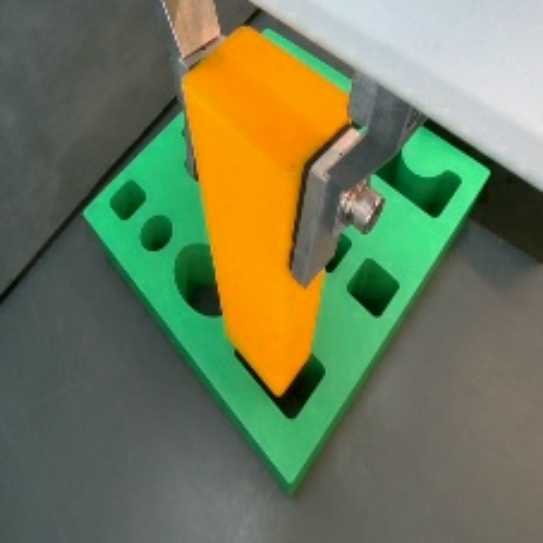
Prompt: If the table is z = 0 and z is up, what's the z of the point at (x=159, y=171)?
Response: 1.9 inches

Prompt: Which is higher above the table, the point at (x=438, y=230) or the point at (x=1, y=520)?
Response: the point at (x=438, y=230)

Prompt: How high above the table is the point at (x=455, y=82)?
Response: 9.2 inches

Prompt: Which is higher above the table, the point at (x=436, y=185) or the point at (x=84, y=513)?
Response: the point at (x=436, y=185)

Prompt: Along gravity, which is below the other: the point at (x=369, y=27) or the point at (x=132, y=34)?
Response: the point at (x=132, y=34)

